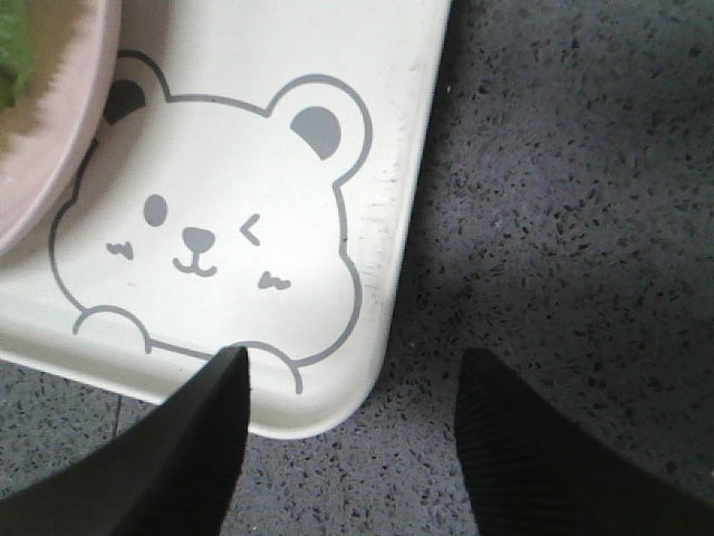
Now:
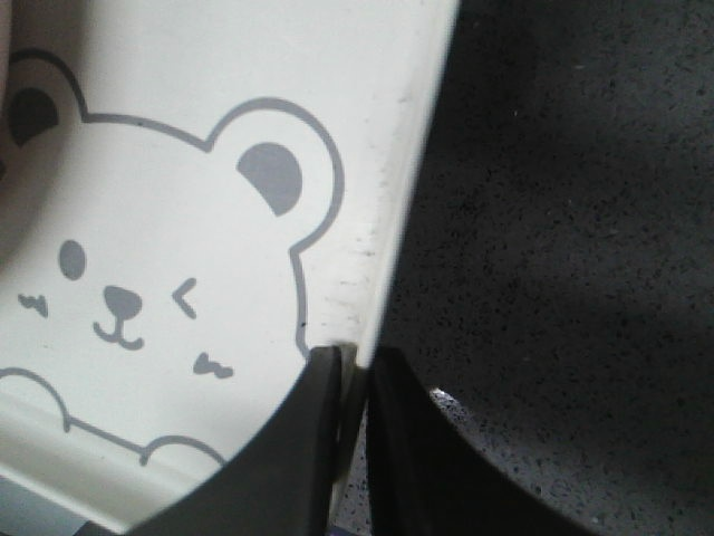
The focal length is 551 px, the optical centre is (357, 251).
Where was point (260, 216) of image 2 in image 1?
moved
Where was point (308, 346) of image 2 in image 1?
moved
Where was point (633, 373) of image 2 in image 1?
[610, 435]
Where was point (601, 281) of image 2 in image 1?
[567, 317]
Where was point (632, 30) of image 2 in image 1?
out of view
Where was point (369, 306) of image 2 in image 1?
moved
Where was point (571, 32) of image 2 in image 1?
out of view
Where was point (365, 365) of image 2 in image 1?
on the gripper
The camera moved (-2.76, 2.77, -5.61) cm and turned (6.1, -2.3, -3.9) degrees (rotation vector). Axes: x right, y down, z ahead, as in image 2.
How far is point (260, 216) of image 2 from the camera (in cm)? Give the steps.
Match in image 1: it moved, so can't triangulate
Estimated depth: about 12.2 cm
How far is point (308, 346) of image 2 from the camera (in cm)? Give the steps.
Match in image 1: it moved, so can't triangulate
Estimated depth: about 12.2 cm
